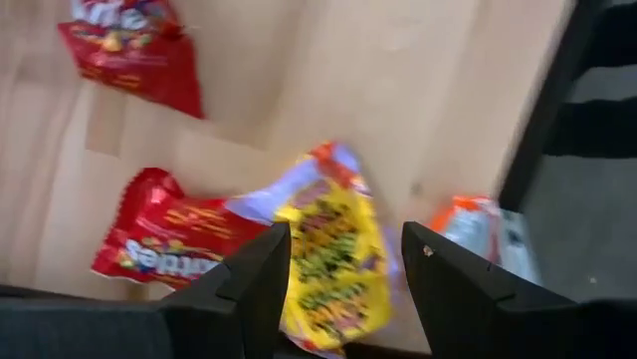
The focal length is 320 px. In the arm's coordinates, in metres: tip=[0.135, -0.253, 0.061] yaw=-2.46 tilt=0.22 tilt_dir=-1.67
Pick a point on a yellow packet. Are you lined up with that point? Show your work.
Yellow packet: at (333, 248)
Where the gripper would land: (328, 205)
Error right in the image: about 0.003 m
Error up in the image: about -0.022 m
Image right, in the arm's axes = (cos(yaw), sin(yaw)) = (cos(-2.46), sin(-2.46)) = (-0.777, -0.630)
Image up, in the arm's axes = (-sin(yaw), cos(yaw)) = (0.630, -0.777)
Move = error right * image right + error up * image up = 0.003 * (-0.777, -0.630) + (-0.022) * (0.630, -0.777) = (-0.016, 0.015) m
Goal = tip + move = (0.135, -0.253) + (-0.016, 0.015) = (0.119, -0.238) m
Distance to move = sqrt((-0.016)^2 + 0.015^2) = 0.022 m
Lined up (within 0.02 m)? 0.022 >= 0.02, so no
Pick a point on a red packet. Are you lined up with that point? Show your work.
Red packet: at (159, 239)
Where the gripper would land: (328, 205)
Error right in the image: about -0.081 m
Error up in the image: about -0.018 m
Image right, in the arm's axes = (cos(yaw), sin(yaw)) = (cos(-2.46), sin(-2.46)) = (-0.777, -0.630)
Image up, in the arm's axes = (-sin(yaw), cos(yaw)) = (0.630, -0.777)
Move = error right * image right + error up * image up = -0.081 * (-0.777, -0.630) + (-0.018) * (0.630, -0.777) = (0.052, 0.065) m
Goal = tip + move = (0.135, -0.253) + (0.052, 0.065) = (0.187, -0.188) m
Distance to move = sqrt(0.052^2 + 0.065^2) = 0.083 m
Lined up (within 0.02 m)? 0.083 >= 0.02, so no
